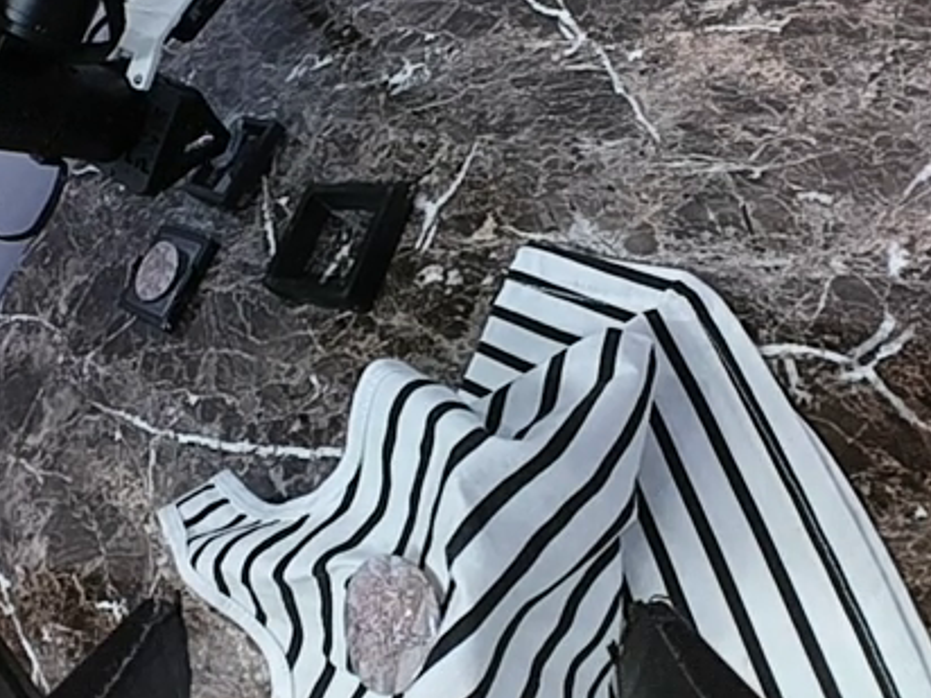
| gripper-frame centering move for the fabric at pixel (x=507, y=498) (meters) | 0.028 to the right and 0.065 down |
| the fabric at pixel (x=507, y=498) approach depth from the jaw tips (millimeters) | 96 |
